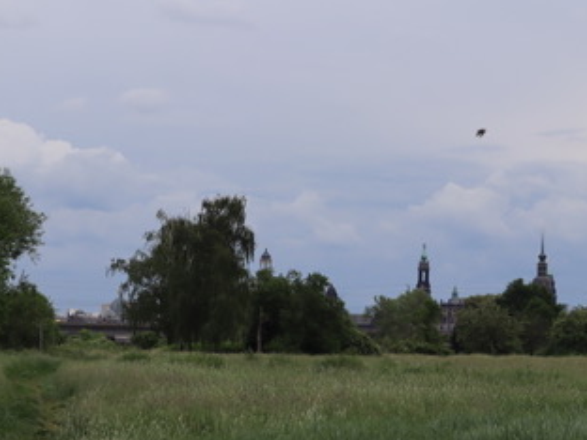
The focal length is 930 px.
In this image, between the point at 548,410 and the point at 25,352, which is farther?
the point at 25,352

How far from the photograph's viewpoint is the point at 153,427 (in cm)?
1488

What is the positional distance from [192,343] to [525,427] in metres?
64.3

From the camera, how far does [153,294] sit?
78806 millimetres

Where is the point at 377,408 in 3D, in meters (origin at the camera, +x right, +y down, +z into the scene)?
(1.65, 3.72, 18.36)

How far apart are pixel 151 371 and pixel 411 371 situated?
14.1 metres

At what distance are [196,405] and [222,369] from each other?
20.8 metres

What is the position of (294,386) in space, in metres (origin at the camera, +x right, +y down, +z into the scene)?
(0.03, 4.51, 25.35)

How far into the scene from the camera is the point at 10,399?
26.4 m

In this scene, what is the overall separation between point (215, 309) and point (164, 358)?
60.1 feet

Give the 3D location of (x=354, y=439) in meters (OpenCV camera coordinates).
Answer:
(0.76, 2.72, 11.62)

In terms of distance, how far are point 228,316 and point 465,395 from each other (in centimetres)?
5120

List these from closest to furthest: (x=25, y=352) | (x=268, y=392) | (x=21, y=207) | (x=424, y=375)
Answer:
(x=268, y=392), (x=424, y=375), (x=25, y=352), (x=21, y=207)

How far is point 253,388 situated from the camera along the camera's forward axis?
78.7ft

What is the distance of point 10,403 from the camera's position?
25716 millimetres

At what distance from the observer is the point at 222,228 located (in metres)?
75.3

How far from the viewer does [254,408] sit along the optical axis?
58.5 ft

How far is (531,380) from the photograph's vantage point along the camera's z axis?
33.3 m

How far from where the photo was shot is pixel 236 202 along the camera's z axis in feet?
249

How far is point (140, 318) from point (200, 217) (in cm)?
1089

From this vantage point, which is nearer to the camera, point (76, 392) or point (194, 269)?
point (76, 392)

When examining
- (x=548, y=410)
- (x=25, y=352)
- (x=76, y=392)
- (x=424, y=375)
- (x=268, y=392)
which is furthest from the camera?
(x=25, y=352)

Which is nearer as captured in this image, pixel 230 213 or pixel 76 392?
pixel 76 392
